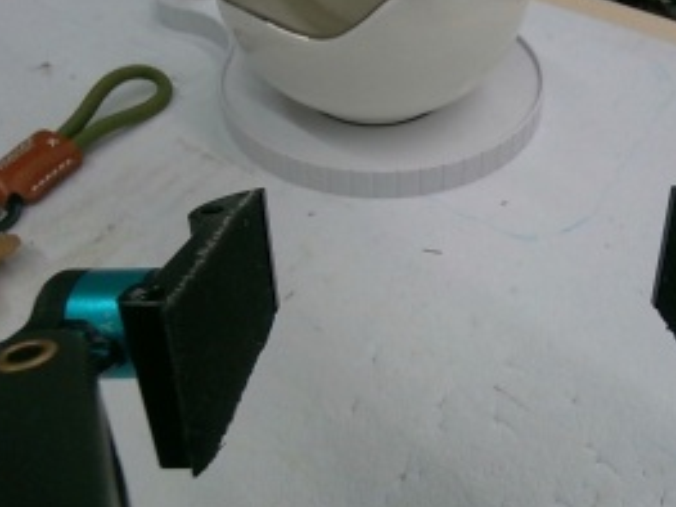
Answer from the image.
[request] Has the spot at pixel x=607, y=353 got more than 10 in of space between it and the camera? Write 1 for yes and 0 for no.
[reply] 0
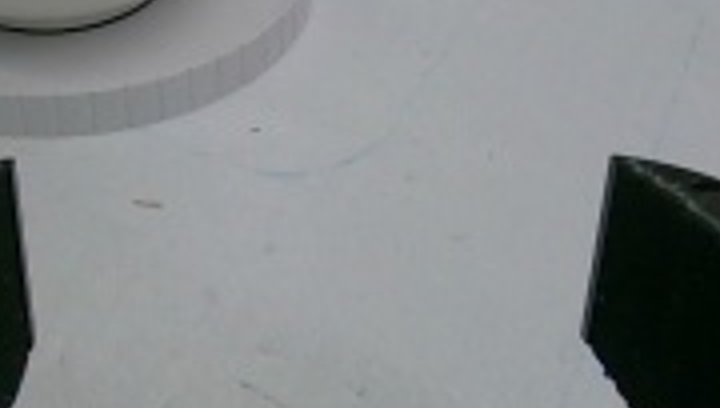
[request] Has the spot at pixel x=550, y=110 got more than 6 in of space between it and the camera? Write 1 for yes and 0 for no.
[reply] 1
